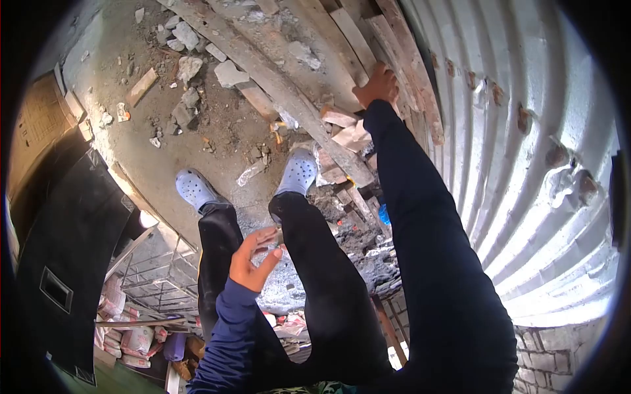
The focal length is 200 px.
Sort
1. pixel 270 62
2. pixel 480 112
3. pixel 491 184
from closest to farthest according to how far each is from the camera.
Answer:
pixel 480 112 < pixel 491 184 < pixel 270 62

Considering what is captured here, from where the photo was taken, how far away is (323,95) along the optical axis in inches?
21.31

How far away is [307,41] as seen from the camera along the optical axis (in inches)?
16.26

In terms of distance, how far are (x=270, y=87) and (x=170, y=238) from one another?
2.776 ft

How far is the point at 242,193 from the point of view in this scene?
0.761 metres

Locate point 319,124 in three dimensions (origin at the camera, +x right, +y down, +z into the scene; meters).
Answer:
(0.008, -0.235, 0.585)

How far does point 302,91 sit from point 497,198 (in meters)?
0.585

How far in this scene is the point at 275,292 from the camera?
4.551 feet

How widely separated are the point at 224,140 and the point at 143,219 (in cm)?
55.1

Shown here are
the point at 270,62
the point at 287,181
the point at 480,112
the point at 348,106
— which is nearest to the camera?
the point at 480,112

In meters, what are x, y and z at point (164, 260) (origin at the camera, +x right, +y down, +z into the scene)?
(-0.853, 0.332, 0.864)

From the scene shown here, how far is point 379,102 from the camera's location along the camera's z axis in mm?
421

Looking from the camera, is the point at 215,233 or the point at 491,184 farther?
the point at 215,233

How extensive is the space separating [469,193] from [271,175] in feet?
2.240

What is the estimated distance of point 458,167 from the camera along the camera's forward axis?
0.484 meters

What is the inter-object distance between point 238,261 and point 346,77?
54.1 centimetres

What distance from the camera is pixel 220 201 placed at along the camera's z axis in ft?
2.323

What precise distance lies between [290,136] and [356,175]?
11.31 inches

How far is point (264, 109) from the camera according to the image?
54.4 centimetres

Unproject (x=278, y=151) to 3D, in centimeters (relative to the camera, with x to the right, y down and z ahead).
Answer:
(-13.3, -17.6, 68.8)

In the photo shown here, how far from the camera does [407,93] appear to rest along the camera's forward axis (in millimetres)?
464

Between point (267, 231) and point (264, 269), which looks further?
point (267, 231)

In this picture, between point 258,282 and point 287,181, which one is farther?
point 287,181
